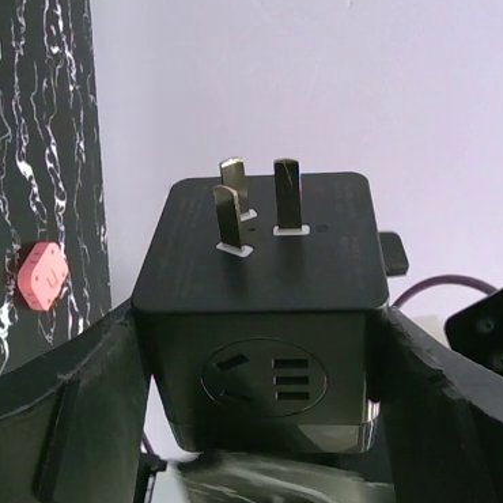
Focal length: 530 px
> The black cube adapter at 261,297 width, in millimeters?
57mm
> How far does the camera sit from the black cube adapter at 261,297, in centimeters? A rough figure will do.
12cm
